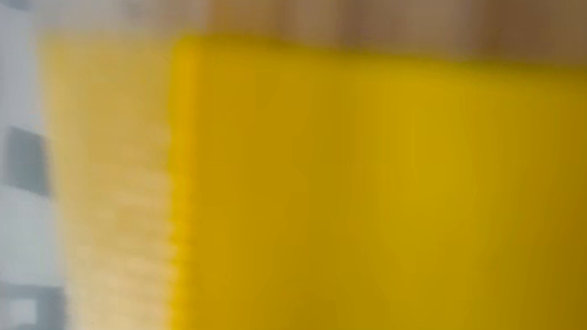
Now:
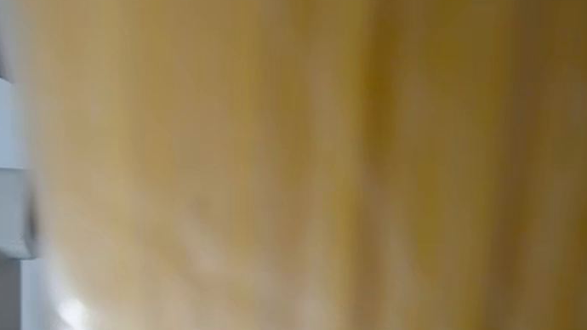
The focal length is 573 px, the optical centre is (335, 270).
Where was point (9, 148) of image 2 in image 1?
[40, 247]
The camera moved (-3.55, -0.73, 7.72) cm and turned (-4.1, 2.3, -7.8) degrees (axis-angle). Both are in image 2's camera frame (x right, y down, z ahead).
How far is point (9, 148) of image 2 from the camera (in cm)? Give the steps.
Same point in image 1: (40, 247)
Lens distortion: small, but non-square pixels can throw off triangulation
Estimated depth: about 49.7 cm
